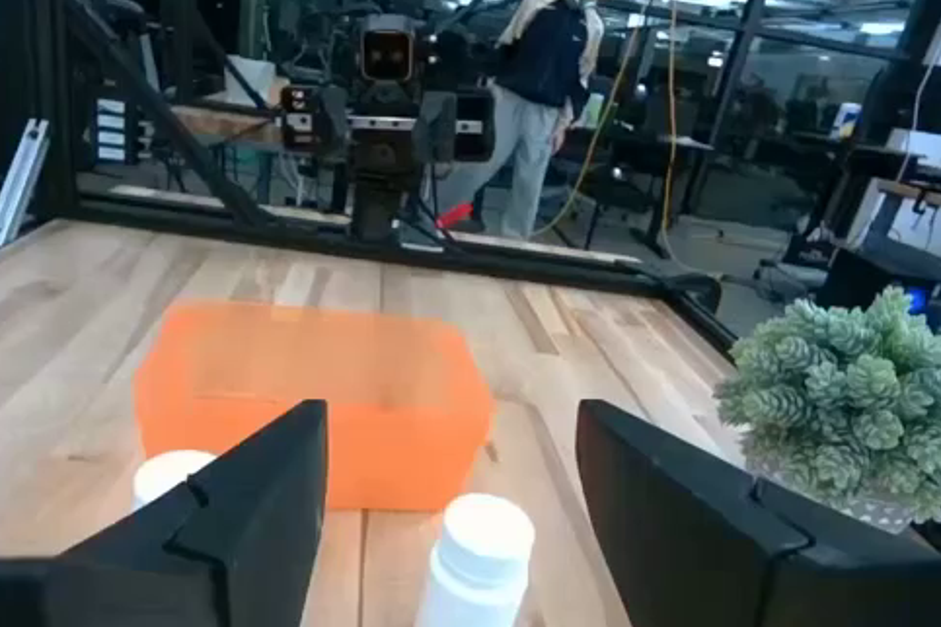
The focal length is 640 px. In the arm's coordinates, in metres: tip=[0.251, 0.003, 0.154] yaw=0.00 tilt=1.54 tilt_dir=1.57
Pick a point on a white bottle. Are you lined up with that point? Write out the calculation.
White bottle: pixel (482, 552)
Spot straight below the gripper: below the image
Offset right in the image ≈ 0.028 m
Offset up in the image ≈ 0.088 m
Image right, in the arm's axes = (cos(yaw), sin(yaw)) = (cos(0.00), sin(0.00)) = (1.000, 0.000)
Image up, in the arm's axes = (-sin(yaw), cos(yaw)) = (0.000, 1.000)
Move = offset right × image right + offset up × image up = 0.028 × (1.000, 0.000) + 0.088 × (0.000, 1.000) = (0.028, 0.088) m
Target = tip + move = (0.251, 0.003) + (0.028, 0.088) = (0.279, 0.091) m
Distance to move = √(0.028² + 0.088²) = 0.092 m
Lined up (within 0.02 m)? 0.092 ≥ 0.02, so no
